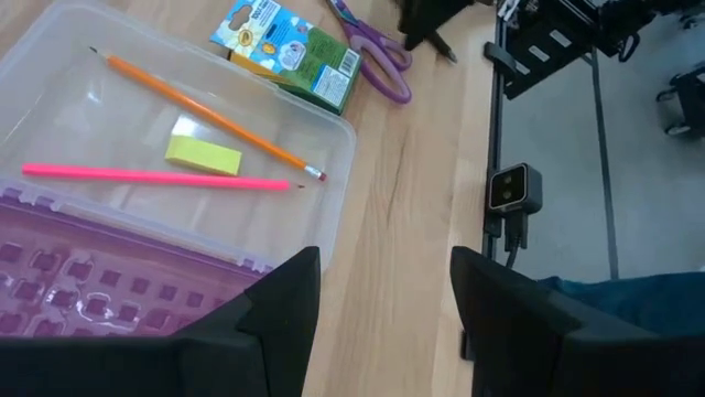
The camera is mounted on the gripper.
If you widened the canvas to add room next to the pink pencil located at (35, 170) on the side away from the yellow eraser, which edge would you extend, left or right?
left
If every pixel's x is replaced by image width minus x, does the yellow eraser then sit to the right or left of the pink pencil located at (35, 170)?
left
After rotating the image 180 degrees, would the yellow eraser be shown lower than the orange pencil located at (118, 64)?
no
